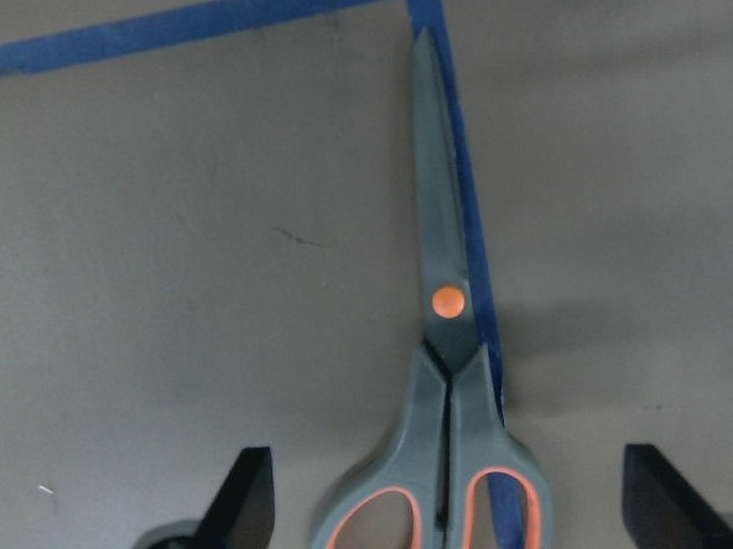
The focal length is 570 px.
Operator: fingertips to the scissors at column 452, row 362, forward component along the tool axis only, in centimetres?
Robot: ~2.6 centimetres
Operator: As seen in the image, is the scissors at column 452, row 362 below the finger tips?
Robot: no
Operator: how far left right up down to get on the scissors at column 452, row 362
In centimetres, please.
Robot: right 0.5 centimetres / up 2.0 centimetres
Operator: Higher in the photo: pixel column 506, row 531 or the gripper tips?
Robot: the gripper tips
